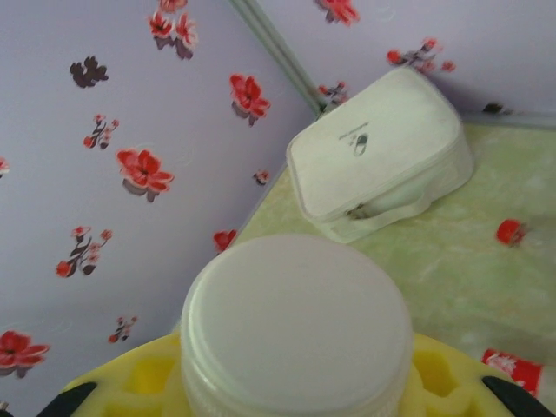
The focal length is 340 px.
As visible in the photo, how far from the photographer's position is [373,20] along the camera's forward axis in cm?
53.2

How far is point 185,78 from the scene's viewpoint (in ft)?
2.15

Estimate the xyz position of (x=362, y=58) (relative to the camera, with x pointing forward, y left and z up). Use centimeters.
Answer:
(62.2, -15.2, 27.8)

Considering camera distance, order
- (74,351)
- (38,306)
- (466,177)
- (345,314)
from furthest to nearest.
(74,351) → (38,306) → (466,177) → (345,314)

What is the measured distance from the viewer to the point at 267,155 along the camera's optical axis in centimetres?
81.2

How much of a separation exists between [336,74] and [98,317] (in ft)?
2.31

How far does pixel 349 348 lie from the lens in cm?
6.4

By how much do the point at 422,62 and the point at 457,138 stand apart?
7.35 inches

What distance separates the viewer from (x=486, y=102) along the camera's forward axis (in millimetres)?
532

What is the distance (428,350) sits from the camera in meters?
0.08

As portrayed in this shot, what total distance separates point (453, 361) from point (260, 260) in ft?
0.16

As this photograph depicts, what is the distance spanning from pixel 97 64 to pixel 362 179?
1.568 ft

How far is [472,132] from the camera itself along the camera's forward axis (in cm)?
52.7

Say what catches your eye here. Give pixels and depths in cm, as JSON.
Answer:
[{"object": "white-capped bottle", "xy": [295, 317], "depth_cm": 6.9}]

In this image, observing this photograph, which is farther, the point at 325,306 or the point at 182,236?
the point at 182,236

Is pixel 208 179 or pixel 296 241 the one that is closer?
pixel 296 241

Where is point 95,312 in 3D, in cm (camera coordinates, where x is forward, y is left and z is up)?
(67.7, 37.2, -20.8)

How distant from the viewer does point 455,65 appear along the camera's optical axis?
1.675 ft
